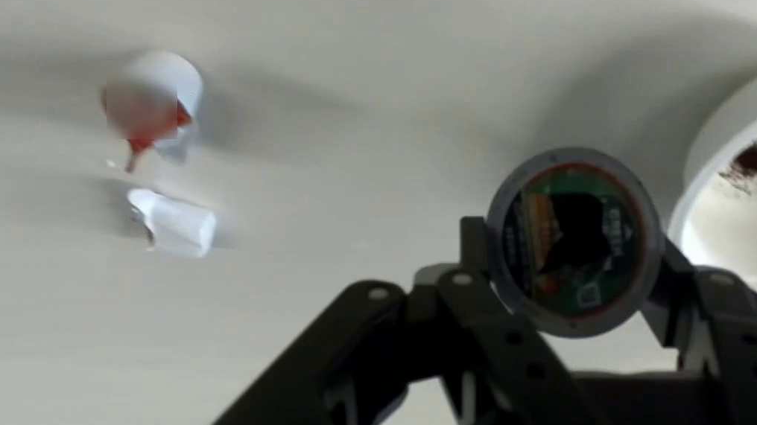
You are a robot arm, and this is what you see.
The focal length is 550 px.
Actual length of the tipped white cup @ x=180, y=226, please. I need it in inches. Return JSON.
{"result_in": 1.7}
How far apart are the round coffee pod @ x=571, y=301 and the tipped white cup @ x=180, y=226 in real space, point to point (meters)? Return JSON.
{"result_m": 0.224}
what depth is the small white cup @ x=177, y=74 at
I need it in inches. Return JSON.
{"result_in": 9.0}
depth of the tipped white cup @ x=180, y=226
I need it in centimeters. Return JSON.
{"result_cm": 28.5}
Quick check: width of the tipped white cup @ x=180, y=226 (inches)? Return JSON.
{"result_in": 1.1}
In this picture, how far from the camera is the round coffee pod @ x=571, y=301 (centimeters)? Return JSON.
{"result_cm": 14.5}
